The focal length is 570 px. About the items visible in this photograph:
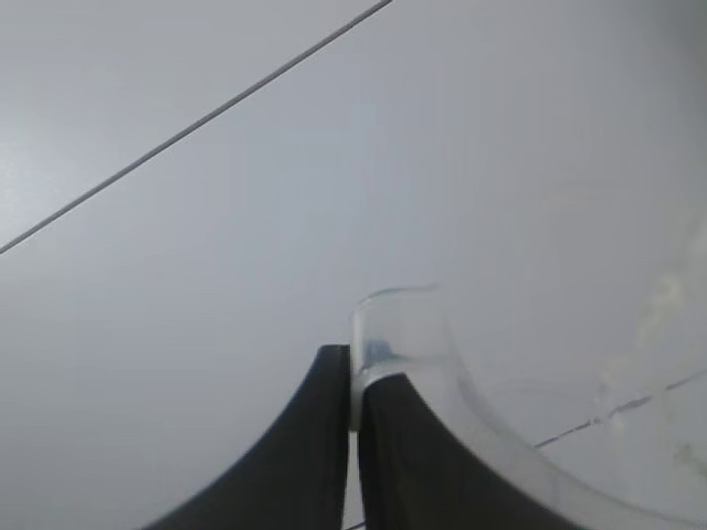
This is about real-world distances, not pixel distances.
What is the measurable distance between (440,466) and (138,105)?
0.37m

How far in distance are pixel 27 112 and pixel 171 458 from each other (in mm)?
268

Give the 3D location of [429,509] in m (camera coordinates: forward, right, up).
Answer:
(0.064, 0.008, -0.029)

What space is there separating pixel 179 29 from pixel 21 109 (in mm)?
122

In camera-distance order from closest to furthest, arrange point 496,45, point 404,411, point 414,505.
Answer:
point 414,505
point 404,411
point 496,45

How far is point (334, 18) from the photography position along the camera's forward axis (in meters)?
0.37

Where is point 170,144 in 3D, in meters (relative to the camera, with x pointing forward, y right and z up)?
(0.389, -0.129, 0.072)

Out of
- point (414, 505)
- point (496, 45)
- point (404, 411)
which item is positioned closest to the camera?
point (414, 505)

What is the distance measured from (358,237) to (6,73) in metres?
0.26

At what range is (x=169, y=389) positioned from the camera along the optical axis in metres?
0.42

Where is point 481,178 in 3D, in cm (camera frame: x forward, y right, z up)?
(38.1, 8.0, 4.8)

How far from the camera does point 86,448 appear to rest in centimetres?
44.0

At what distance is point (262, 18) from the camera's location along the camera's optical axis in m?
0.37

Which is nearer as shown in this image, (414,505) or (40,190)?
(414,505)

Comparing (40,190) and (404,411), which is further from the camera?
(40,190)

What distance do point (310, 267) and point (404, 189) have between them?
85mm

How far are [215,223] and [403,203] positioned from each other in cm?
13.1

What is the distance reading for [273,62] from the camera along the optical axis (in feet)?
1.23

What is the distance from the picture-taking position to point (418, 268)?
1.289 ft

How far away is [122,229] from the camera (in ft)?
1.32

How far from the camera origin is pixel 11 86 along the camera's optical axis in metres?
0.38

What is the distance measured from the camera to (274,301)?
0.40m

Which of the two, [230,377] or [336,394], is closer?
[336,394]
